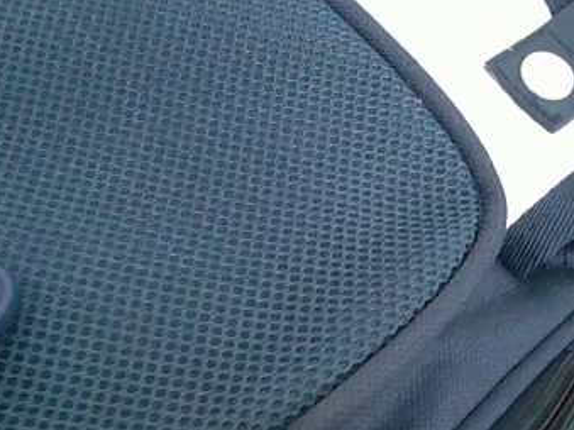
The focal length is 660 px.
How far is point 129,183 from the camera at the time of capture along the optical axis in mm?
121

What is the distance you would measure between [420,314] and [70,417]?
6.0cm

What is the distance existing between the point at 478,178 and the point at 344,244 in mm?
34

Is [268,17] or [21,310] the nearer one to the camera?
[21,310]

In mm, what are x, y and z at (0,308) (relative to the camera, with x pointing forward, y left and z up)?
(102, 43, -14)

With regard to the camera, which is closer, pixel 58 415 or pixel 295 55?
pixel 58 415

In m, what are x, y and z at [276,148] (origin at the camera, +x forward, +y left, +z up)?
(0.129, 0.002, 0.013)

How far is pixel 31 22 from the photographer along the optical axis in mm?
135

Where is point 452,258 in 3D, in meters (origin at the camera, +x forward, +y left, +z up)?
(0.123, -0.032, -0.008)

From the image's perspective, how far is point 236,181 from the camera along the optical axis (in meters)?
0.124

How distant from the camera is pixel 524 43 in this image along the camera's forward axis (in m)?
0.178

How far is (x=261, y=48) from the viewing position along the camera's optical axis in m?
0.141

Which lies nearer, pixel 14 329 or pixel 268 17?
pixel 14 329

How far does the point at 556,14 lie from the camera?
0.185m

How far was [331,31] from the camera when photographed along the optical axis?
14.8 centimetres

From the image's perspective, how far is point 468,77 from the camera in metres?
0.167

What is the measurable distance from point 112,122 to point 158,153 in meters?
0.011

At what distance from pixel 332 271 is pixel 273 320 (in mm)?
14

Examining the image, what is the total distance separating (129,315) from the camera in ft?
0.356

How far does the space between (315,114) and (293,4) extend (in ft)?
0.103

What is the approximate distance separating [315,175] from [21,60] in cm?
6.0
